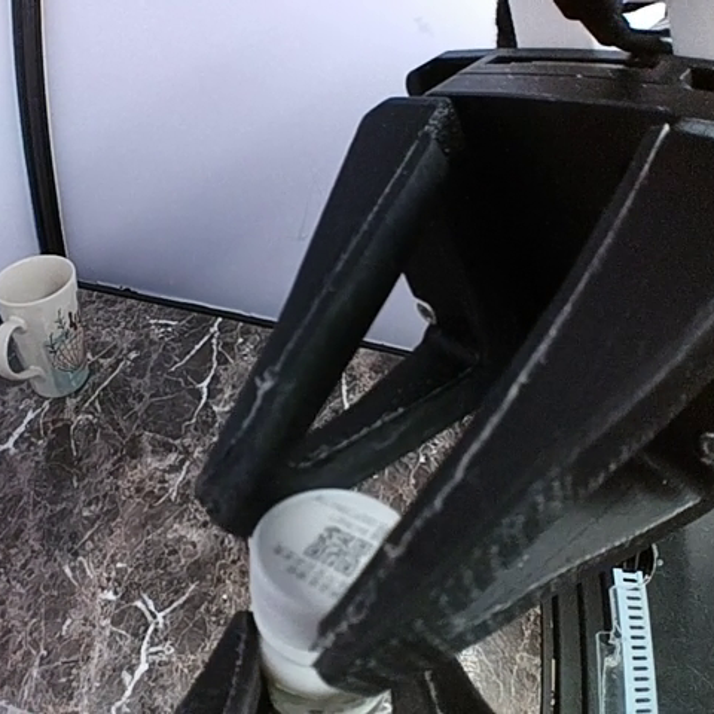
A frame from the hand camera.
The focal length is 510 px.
Question: Please tell me if, in the camera image, the end effector must shift up or down to be aimed at the small white bottle.
Answer: up

